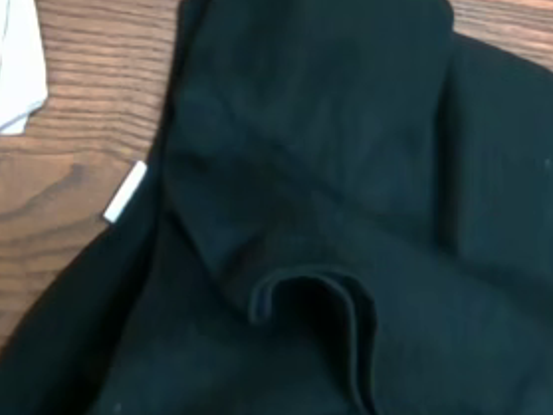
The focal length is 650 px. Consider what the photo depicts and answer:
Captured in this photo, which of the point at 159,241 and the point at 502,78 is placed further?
the point at 502,78

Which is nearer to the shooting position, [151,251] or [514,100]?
[151,251]

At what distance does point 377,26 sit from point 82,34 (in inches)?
4.60

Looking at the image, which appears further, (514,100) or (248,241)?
(514,100)

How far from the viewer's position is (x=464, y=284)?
262mm

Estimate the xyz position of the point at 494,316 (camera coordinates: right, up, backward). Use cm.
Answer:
(8.9, -4.5, -26.3)

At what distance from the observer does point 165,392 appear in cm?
23.7

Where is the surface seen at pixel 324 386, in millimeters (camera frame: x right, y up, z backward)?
(18, -69, -247)

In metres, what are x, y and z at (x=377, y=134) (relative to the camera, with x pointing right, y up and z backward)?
(0.040, 0.029, -0.263)

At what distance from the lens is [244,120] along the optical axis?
25.4cm

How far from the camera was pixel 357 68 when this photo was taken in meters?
0.261

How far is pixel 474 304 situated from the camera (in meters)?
0.262

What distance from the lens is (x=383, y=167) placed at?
0.264 m

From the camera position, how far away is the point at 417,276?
0.848ft

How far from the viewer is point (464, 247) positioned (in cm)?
26.5

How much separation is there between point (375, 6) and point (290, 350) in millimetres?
140

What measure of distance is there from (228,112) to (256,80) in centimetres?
1.6

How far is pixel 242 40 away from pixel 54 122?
0.080 m

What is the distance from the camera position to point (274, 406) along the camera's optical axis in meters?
0.243

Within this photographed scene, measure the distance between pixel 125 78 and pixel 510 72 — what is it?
158 mm

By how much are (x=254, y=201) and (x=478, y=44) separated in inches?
4.54
